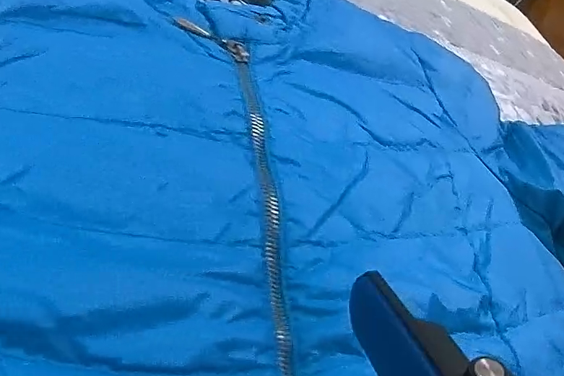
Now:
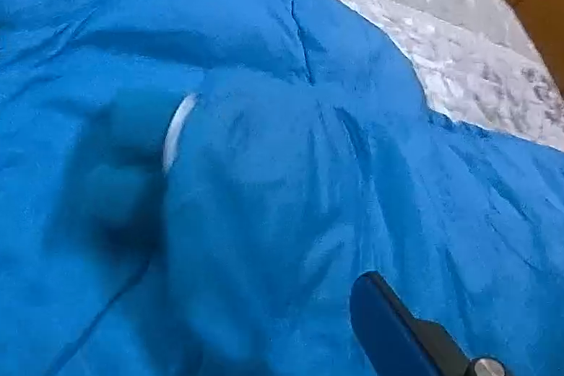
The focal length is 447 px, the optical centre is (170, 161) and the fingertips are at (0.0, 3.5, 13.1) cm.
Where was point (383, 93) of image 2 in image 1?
[474, 100]
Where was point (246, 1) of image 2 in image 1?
[382, 41]
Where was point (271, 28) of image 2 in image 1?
[400, 56]
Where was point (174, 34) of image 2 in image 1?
[349, 55]
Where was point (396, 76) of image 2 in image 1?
[483, 96]
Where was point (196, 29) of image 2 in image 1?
[360, 54]
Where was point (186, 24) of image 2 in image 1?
[353, 50]
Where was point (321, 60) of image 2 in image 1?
[435, 76]
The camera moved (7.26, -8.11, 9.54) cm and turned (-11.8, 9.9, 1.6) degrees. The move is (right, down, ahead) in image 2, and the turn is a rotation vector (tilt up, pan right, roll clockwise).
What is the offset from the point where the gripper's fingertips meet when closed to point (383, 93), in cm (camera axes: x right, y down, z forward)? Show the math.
In image 1: (474, 100)
Lens distortion: too large to triangulate
Depth ≈ 21.6 cm
Right of the camera ≈ 11.3 cm
Down from the camera ≈ -3.6 cm
Offset = (right, down, depth) - fingertips = (11.3, -3.6, 21.6) - (0.0, 3.5, 13.1) = (11.3, -7.1, 8.5) cm
Between the fingers? no
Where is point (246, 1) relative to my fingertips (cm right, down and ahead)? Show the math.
In image 1: (382, 41)
Lens distortion: too large to triangulate
Depth ≈ 21.8 cm
Right of the camera ≈ 3.9 cm
Down from the camera ≈ -8.3 cm
Offset = (right, down, depth) - fingertips = (3.9, -8.3, 21.8) - (0.0, 3.5, 13.1) = (3.9, -11.8, 8.7) cm
Between the fingers? no
